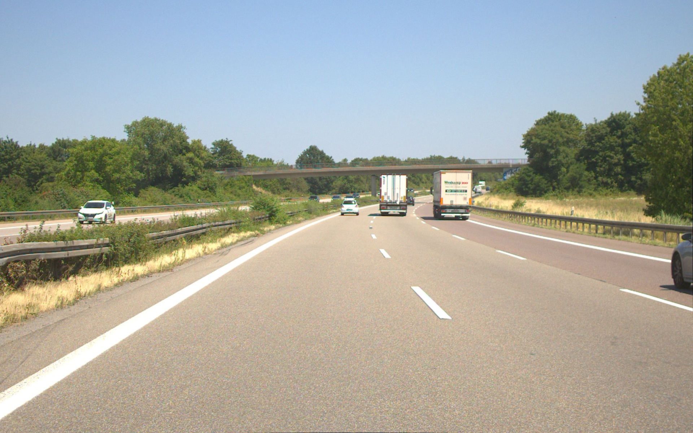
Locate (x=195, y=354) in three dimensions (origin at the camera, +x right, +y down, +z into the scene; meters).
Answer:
(-1.49, 1.42, 12.36)

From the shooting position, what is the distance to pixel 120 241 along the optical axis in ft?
87.6

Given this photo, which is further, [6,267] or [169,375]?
[6,267]

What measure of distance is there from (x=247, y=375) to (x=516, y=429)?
3.23 meters

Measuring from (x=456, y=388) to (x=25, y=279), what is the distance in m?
12.5

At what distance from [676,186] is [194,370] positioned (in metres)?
52.5

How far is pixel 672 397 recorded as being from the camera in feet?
32.7

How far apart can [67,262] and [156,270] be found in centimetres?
301

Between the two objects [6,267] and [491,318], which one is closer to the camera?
[491,318]

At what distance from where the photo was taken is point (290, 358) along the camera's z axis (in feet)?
39.7

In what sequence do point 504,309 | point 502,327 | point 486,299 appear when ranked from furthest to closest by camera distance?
1. point 486,299
2. point 504,309
3. point 502,327

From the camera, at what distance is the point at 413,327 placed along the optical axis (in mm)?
15146

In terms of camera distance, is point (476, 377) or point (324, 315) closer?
point (476, 377)

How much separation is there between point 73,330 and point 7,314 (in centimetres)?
102

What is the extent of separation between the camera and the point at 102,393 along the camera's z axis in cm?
981

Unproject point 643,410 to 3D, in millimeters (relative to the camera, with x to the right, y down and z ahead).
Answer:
(2255, 1484, 9331)

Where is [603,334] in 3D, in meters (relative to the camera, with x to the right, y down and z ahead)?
(3.10, 1.45, 14.78)

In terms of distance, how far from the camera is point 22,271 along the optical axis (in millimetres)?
19712

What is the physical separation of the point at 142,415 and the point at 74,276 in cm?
1493

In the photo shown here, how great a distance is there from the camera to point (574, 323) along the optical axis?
16.0 meters

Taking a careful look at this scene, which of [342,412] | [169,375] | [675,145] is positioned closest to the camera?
[342,412]

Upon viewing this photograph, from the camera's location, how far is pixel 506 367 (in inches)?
455

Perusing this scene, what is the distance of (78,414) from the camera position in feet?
28.9
